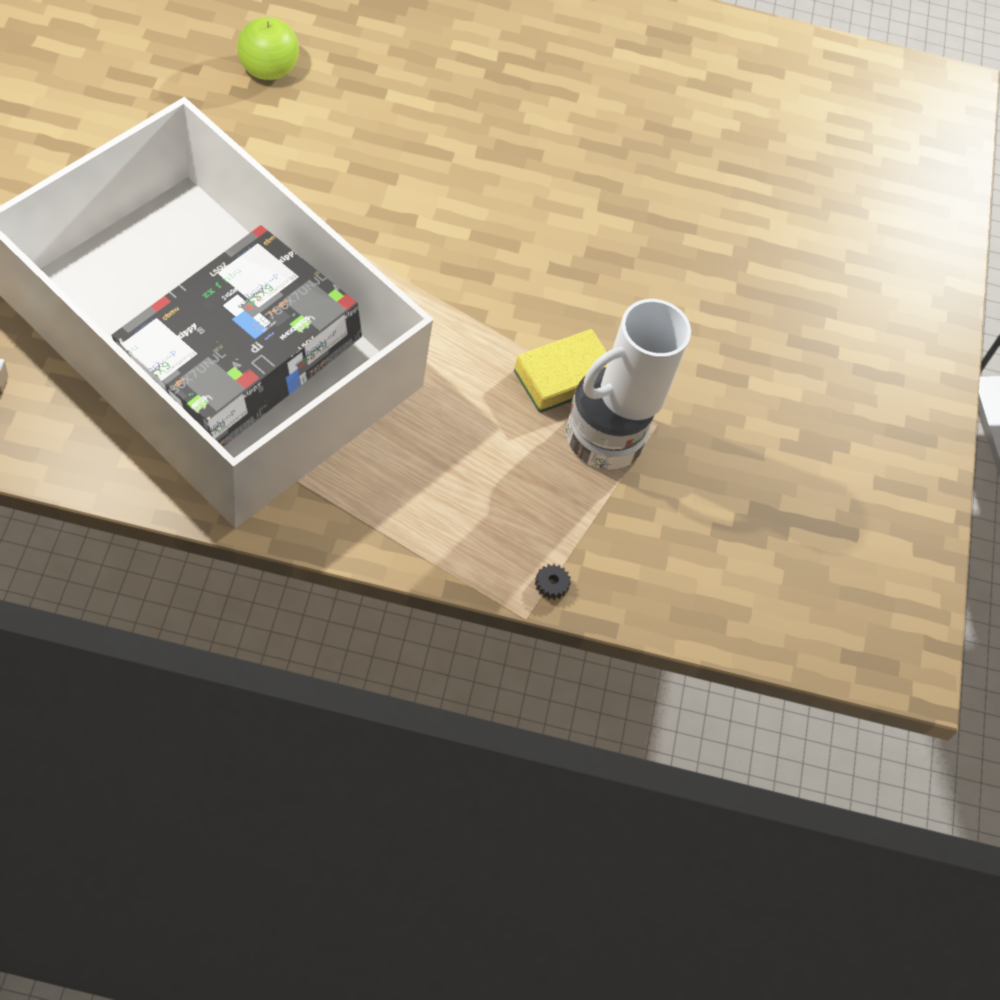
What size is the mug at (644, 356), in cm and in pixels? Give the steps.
True size ≈ 12.5 cm
Opposite edges: (612, 410), (676, 307)
Apparent size = √((676 - 612)² + (410 - 307)²) = 121 px
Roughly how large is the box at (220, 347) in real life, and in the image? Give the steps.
True size ≈ 20.2 cm
Opposite edges: (166, 391), (317, 271)
Apparent size = √((317 - 166)² + (391 - 271)²) = 193 px
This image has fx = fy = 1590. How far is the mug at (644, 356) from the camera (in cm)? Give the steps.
Distance from the camera = focal length · true size / apparent size = 1590 · 12.5 / 121 = 164.3 cm
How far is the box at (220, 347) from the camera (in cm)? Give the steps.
Distance from the camera = focal length · true size / apparent size = 1590 · 20.2 / 193 = 166.4 cm
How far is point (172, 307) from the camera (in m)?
1.607
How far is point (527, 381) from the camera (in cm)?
169.2
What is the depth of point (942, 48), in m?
3.015
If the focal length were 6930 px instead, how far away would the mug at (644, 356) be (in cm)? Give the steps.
Distance from the camera = focal length · true size / apparent size = 6930 · 12.5 / 121 = 715.9 cm
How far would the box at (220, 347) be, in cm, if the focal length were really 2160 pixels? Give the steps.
Distance from the camera = focal length · true size / apparent size = 2160 · 20.2 / 193 = 226.1 cm
